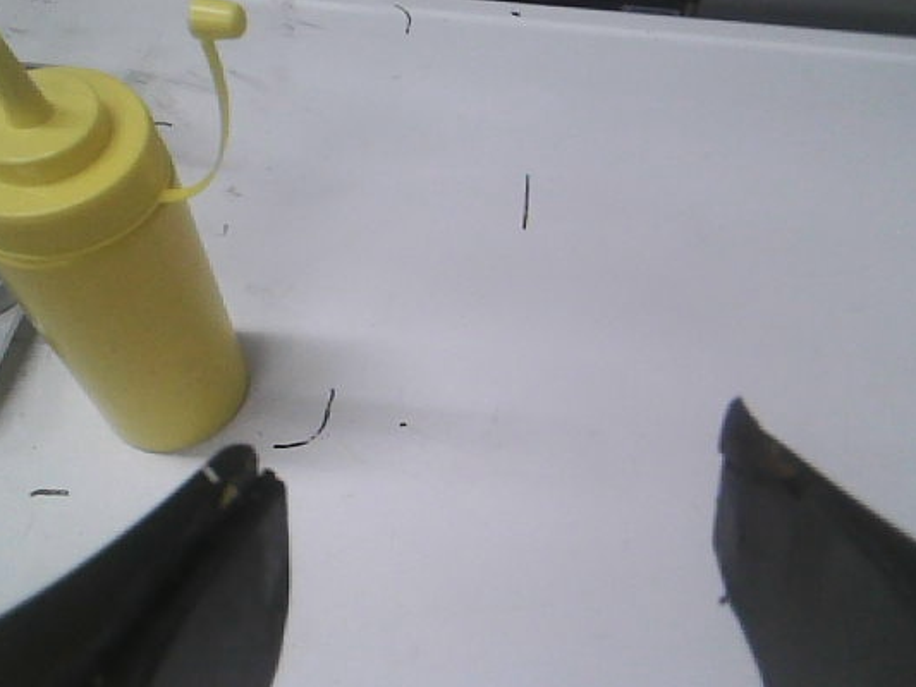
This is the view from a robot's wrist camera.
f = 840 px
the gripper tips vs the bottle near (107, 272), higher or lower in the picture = Lower.
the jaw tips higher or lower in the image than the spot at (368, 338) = Lower.
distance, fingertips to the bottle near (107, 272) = 18.3 centimetres.
